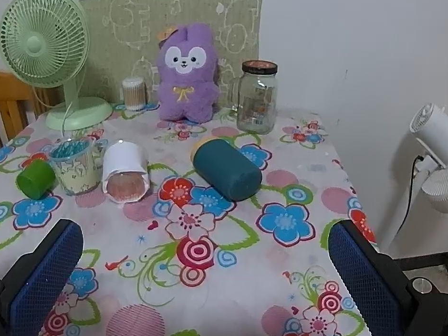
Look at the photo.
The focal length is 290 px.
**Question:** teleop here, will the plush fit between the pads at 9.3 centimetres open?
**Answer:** No

